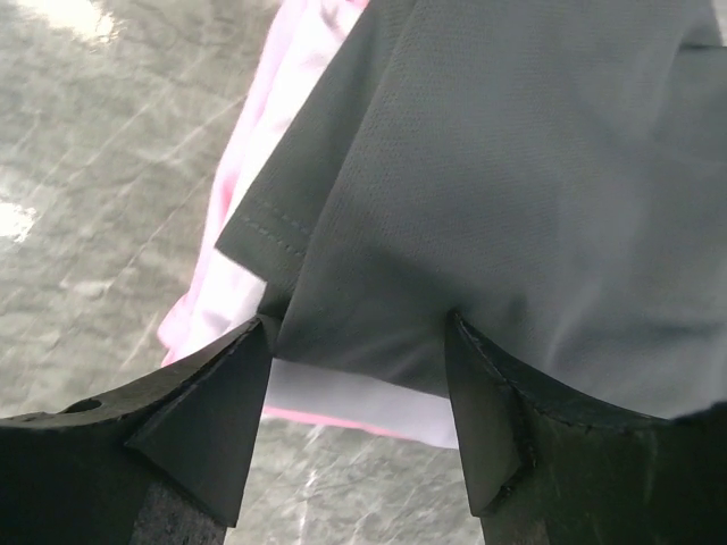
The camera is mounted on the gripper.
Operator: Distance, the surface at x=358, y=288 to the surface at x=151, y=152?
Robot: A straight line from the surface at x=358, y=288 to the surface at x=151, y=152 would be 9.6 cm long.
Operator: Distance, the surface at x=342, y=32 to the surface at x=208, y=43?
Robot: A straight line from the surface at x=342, y=32 to the surface at x=208, y=43 would be 5.4 cm long.
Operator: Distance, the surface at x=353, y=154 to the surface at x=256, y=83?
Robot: A straight line from the surface at x=353, y=154 to the surface at x=256, y=83 would be 6.2 cm long.
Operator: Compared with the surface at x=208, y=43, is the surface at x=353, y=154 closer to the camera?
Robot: yes
